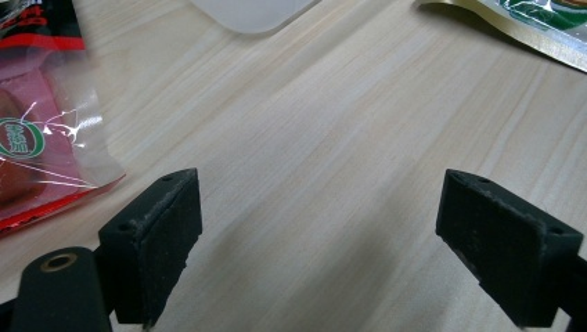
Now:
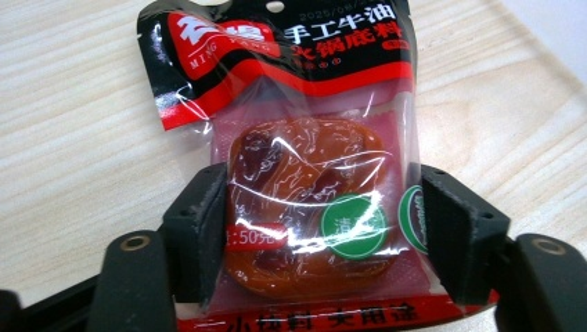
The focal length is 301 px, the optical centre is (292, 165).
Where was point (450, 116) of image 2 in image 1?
[112, 62]
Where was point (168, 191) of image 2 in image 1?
out of view
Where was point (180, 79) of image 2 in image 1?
out of view
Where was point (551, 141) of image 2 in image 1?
[193, 60]
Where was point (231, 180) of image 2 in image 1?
out of view
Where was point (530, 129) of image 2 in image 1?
[177, 55]
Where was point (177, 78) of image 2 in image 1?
out of view
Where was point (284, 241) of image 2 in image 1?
out of view
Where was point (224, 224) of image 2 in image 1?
out of view
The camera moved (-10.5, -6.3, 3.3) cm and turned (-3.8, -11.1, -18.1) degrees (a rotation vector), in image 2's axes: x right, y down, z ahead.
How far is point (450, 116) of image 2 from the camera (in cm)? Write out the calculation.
In image 1: (112, 62)
Lens distortion: small
With the camera's turn undone = (112, 62) rotated by (3.8, 11.1, 18.1) degrees = (219, 9)
Shift in x = 219 - 450 = -231 px
Pixels from centre = 219 - 292 = -73 px
Depth = (focal length · move right - pixels from centre · move ahead) / shift = (301 · (-10.5) - (-73) · 3.3) / (-231) = (-3160.5 - (-240.9)) / (-231) = -2919.6 / (-231) = 12.6 cm
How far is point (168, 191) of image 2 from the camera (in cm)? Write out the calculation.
In image 1: out of view, so can't triangulate
Depth by eye ≈ 11.8 cm
